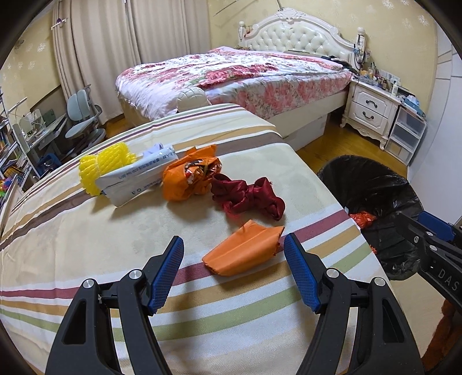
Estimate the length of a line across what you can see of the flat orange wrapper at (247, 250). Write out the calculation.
True size ~ 3.0 cm
Endpoints: (233, 232), (259, 265)
Apparent size = sqrt((259 - 233)**2 + (265 - 232)**2) = 42 px
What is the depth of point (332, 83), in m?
0.955
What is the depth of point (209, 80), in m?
0.533
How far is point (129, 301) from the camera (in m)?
0.054
